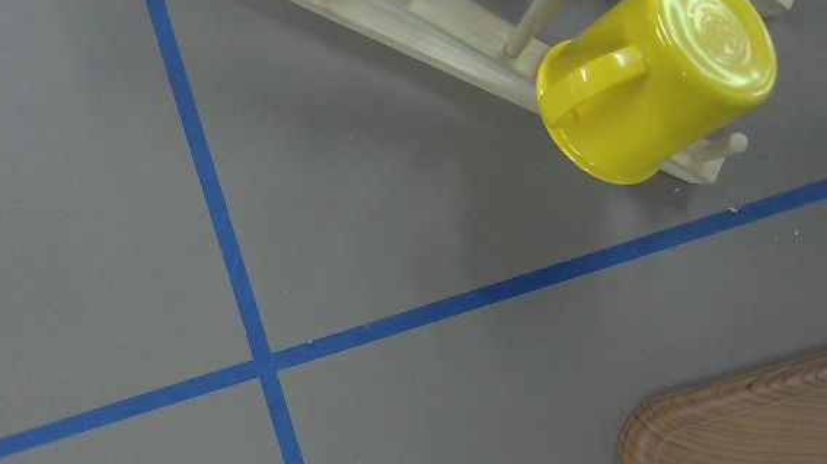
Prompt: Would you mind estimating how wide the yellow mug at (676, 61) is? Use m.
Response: Close to 0.063 m.

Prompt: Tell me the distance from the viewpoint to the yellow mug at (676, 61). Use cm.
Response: 25.1 cm or so.

